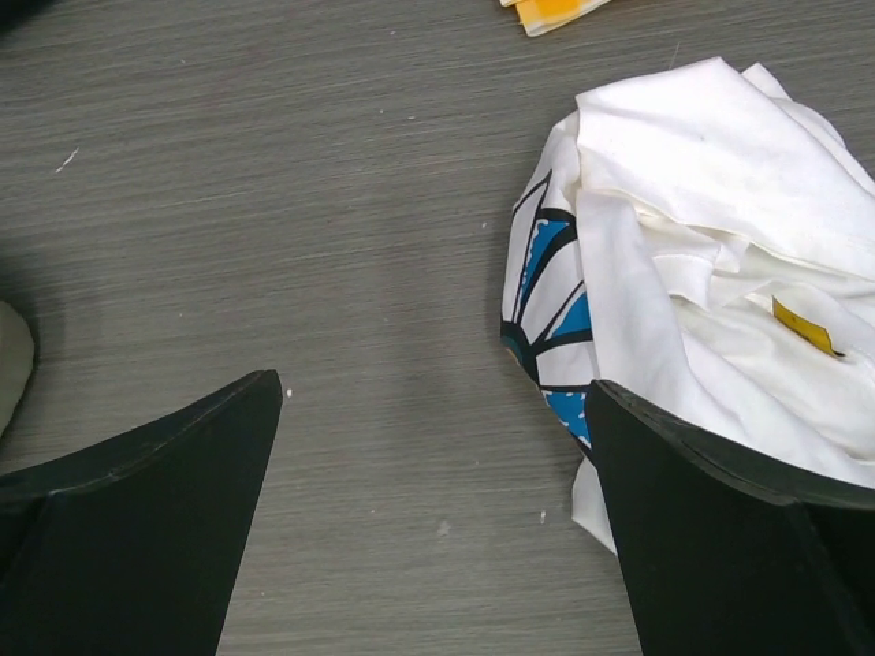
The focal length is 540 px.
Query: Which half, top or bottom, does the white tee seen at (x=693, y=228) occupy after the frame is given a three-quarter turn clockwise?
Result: top
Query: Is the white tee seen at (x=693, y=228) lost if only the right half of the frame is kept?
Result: no
